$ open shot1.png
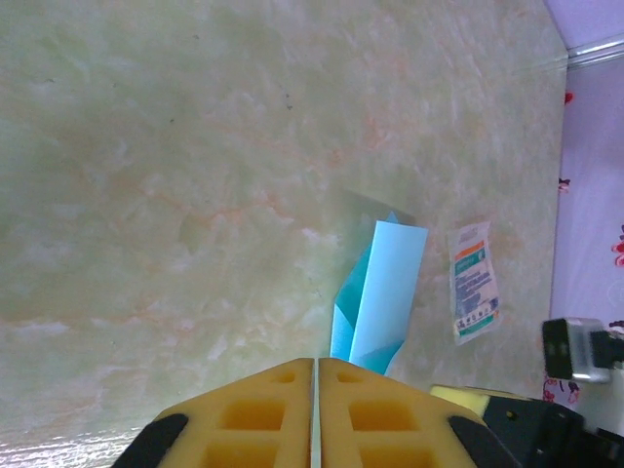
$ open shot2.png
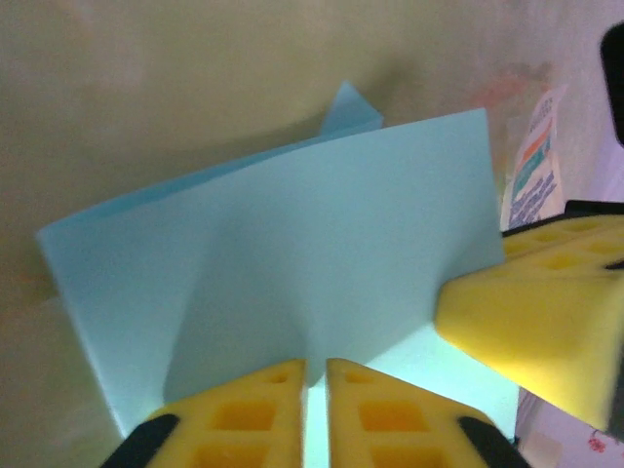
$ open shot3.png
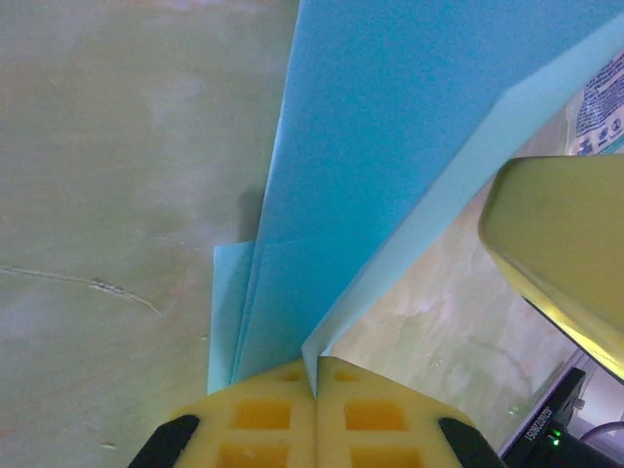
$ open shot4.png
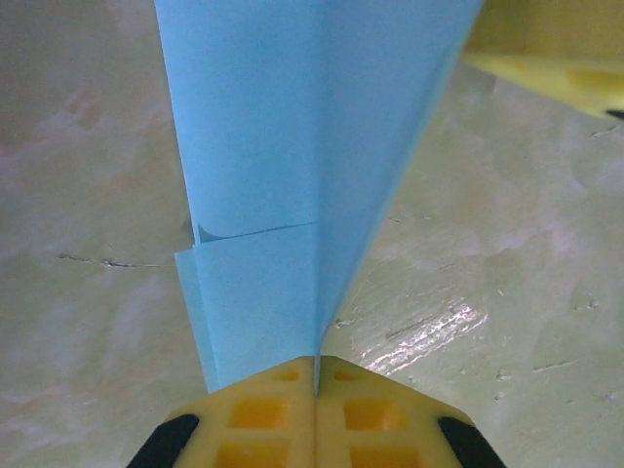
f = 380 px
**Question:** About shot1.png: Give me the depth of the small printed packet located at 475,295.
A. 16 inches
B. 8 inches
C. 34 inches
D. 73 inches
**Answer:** A.

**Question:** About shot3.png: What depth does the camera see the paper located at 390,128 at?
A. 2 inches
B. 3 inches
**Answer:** B.

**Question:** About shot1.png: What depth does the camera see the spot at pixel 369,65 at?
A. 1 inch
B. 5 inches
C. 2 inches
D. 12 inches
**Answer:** D.

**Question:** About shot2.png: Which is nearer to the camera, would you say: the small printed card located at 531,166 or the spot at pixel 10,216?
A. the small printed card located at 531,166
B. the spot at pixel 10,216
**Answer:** B.

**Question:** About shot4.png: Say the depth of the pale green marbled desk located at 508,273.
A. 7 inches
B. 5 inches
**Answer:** B.

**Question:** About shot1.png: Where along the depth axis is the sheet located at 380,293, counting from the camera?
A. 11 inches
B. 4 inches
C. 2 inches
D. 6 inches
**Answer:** A.

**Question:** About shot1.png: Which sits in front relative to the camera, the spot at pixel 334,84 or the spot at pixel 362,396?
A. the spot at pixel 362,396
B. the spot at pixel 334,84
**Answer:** A.

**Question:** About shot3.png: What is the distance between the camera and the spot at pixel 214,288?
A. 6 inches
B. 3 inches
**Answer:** B.

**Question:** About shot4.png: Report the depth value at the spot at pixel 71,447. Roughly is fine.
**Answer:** 4 inches

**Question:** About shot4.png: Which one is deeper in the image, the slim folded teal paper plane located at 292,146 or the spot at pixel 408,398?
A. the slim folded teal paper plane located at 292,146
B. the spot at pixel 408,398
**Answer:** A.

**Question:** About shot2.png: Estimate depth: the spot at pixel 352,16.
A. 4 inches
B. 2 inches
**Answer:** A.

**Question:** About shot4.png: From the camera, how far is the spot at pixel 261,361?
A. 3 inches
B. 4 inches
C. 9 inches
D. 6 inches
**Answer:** B.

